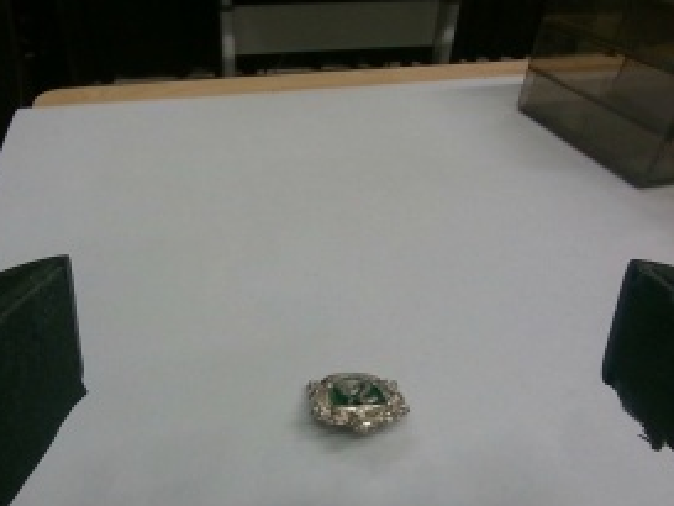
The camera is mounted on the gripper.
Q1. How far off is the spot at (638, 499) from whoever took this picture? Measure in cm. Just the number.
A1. 18.5

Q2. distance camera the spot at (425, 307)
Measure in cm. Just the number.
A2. 25.2

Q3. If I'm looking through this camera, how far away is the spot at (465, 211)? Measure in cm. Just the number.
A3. 32.0

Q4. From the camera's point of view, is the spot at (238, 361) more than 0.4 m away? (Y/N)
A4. N

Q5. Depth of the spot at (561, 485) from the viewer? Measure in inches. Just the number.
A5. 7.3

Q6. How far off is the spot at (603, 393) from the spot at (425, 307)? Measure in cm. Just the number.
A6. 7.8

